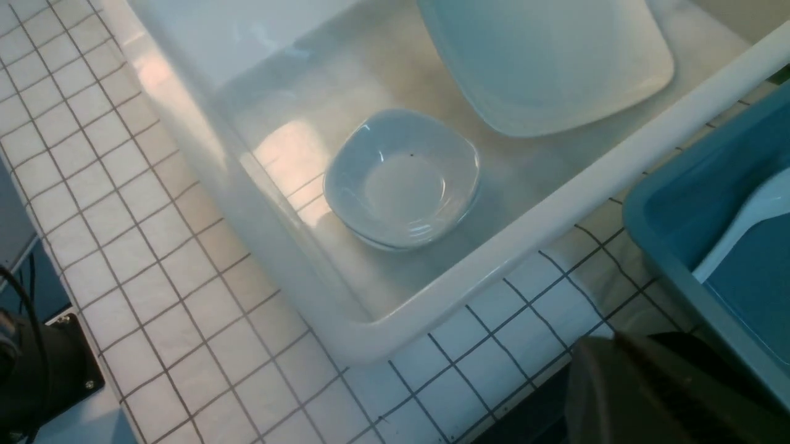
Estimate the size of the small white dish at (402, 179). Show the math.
Actual size ≈ 12.8 cm
Opposite edges: (363, 240), (442, 124)
Apparent size = sqrt((442 - 363)^2 + (240 - 124)^2) = 140 px
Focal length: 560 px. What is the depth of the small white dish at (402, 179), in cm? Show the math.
Distance from the camera = focal length * actual size / apparent size = 560 * 12.8 / 140 = 51.2 cm
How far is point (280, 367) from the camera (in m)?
0.466
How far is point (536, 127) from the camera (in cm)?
52.4
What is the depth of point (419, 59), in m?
0.574
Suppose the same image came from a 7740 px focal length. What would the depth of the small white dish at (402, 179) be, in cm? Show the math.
Distance from the camera = focal length * actual size / apparent size = 7740 * 12.8 / 140 = 707.7 cm
